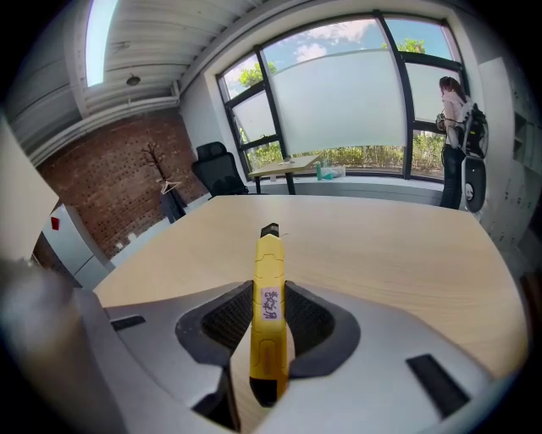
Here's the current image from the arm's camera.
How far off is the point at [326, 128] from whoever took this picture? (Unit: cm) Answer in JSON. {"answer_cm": 146.6}
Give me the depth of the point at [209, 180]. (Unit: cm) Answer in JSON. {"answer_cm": 124.1}
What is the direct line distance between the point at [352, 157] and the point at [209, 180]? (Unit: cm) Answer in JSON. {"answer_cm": 189.4}
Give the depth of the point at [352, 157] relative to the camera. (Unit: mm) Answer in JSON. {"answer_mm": 1520}
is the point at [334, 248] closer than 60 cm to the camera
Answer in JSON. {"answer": true}
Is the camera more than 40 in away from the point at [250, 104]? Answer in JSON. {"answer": true}
